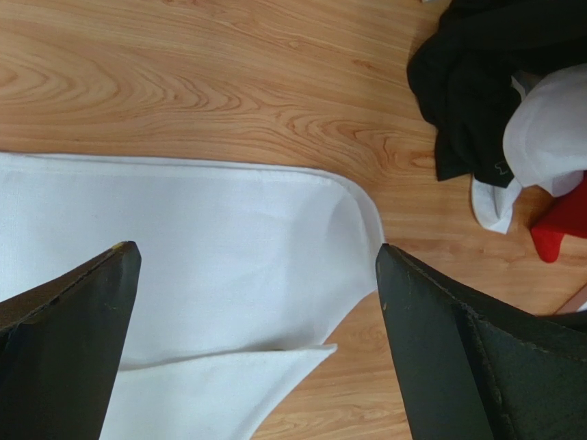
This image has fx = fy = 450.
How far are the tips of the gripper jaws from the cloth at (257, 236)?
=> about 25 centimetres
